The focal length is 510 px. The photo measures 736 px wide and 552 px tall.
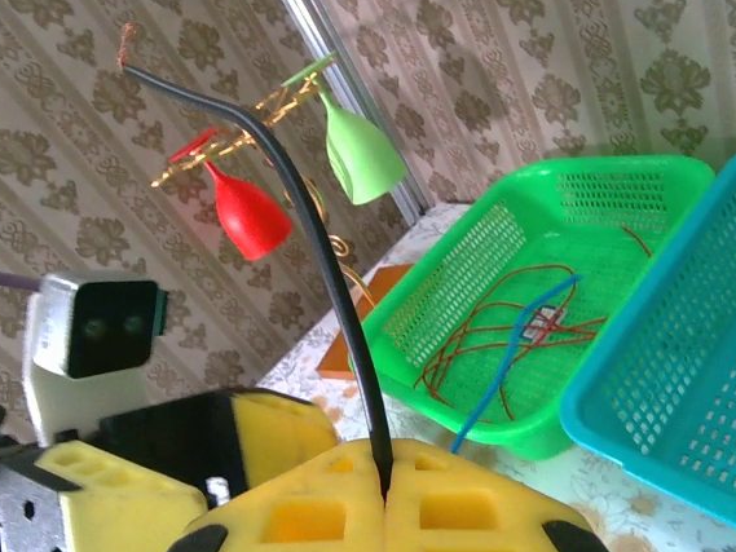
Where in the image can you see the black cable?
[309, 210]

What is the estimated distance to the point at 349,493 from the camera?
0.07 meters

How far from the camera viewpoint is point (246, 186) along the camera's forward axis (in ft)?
2.23

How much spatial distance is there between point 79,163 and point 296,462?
0.61 m

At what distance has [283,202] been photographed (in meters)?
0.84

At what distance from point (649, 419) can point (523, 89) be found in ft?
1.45

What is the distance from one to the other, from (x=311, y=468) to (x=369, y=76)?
0.84 meters

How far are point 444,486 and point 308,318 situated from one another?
2.750 ft

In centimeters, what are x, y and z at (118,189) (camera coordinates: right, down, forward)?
(-34.2, -11.9, 69.5)

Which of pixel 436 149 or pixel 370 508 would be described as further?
pixel 436 149

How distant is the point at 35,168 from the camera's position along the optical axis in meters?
0.64

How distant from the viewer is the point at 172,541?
0.476 ft

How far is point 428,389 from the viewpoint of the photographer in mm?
571

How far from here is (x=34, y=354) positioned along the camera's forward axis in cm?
20.9

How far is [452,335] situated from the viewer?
0.61 meters

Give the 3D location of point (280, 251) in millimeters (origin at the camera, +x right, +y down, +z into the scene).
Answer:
(-147, -41, 851)

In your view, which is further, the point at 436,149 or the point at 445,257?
the point at 436,149

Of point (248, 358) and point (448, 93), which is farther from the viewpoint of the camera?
point (248, 358)
